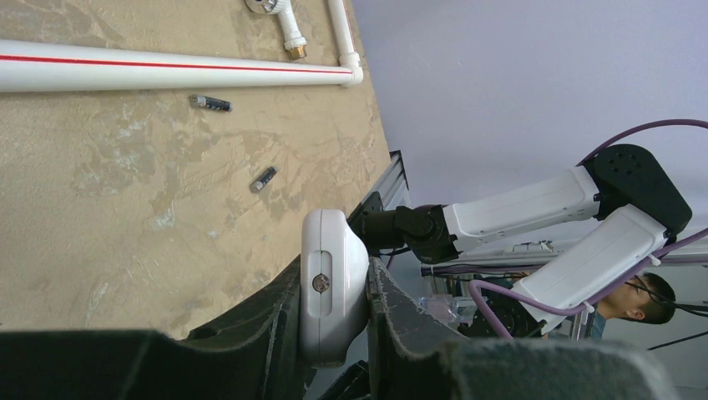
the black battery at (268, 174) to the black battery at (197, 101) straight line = 10.6 centimetres
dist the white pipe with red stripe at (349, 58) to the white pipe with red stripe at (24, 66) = 45.2 centimetres
